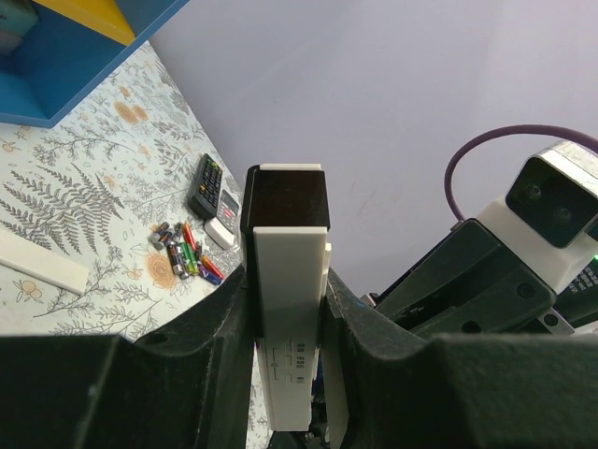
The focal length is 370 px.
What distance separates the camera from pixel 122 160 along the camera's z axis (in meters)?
0.469

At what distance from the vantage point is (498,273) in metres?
0.195

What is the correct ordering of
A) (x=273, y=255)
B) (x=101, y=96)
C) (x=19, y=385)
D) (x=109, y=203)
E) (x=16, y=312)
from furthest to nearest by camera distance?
(x=101, y=96) > (x=109, y=203) > (x=16, y=312) > (x=273, y=255) > (x=19, y=385)

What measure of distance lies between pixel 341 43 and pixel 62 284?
0.664 meters

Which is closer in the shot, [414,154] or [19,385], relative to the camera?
[19,385]

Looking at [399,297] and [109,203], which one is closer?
[399,297]

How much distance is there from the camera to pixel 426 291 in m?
0.192

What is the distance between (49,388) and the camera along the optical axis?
31 mm

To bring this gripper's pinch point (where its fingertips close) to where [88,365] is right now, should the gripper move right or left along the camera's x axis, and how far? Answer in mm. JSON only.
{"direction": "left", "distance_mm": 17}

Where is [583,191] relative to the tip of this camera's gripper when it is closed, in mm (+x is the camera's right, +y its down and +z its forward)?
(138, -35, 20)

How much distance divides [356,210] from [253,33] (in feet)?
1.417

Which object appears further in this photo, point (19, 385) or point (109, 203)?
point (109, 203)

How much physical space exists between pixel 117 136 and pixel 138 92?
6.28 inches

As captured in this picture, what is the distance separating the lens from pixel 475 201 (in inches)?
28.51

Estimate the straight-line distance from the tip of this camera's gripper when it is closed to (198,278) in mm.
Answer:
350

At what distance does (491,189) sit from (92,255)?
69.3 cm

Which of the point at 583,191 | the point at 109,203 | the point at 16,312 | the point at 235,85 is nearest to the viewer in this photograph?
the point at 583,191

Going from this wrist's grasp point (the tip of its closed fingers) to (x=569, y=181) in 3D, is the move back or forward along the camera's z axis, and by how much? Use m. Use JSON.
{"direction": "forward", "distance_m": 0.024}

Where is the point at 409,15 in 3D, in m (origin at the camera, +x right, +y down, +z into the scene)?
(0.225, -0.405, 0.691)

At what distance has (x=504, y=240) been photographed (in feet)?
0.665

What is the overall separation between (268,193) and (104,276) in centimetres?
30.7

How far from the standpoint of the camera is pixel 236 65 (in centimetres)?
78.6

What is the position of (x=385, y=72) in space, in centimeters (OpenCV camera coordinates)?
(18.5, -30.6, 71.9)

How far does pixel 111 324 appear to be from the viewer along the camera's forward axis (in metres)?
0.325

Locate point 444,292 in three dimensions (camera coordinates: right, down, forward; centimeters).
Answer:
(8.3, 3.5, 19.8)

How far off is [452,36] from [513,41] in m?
0.105

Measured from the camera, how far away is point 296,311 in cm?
11.1
